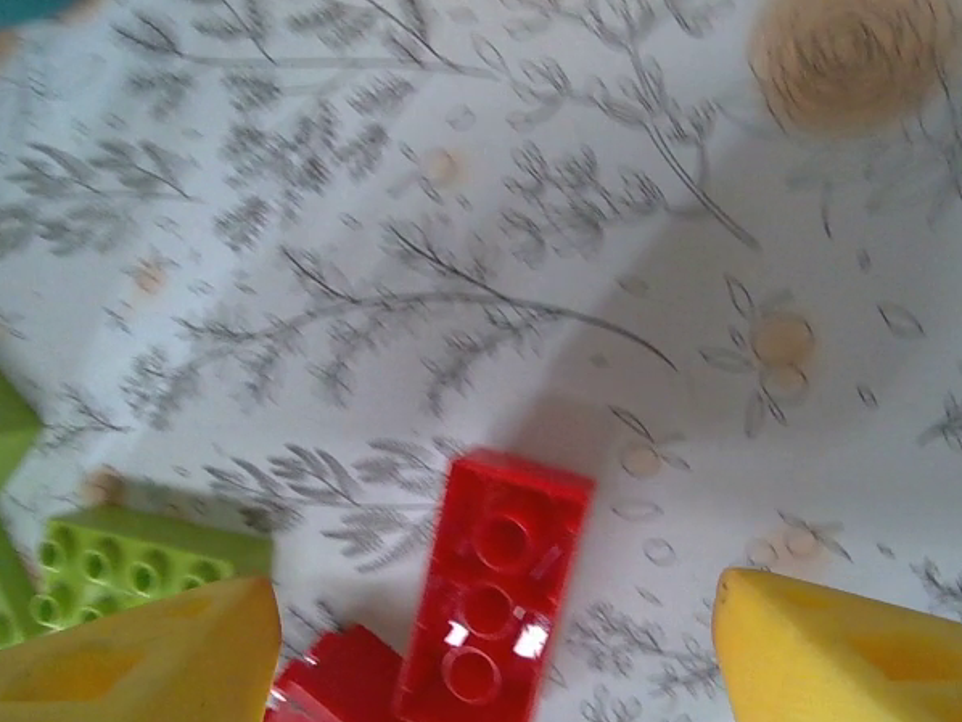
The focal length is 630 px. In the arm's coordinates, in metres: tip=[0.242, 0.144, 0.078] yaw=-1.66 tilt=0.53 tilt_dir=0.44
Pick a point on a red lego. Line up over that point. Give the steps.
Red lego: at (493, 592)
Going straight down, the gripper lands at: (552, 534)
Error right in the image ≈ -0.015 m
Error up in the image ≈ -0.014 m
Image right, in the arm's axes = (cos(yaw), sin(yaw)) = (cos(-1.66), sin(-1.66)) = (-0.089, -0.996)
Image up, in the arm's axes = (-sin(yaw), cos(yaw)) = (0.996, -0.089)
Move = error right × image right + error up × image up = -0.015 × (-0.089, -0.996) + (-0.014) × (0.996, -0.089) = (-0.013, 0.016) m
New position = tip + move = (0.242, 0.144) + (-0.013, 0.016) = (0.229, 0.160) m
Length of the move = √((-0.013)² + 0.016²) = 0.021 m
Already lined up (within 0.02 m)? 0.021 ≥ 0.02, so no
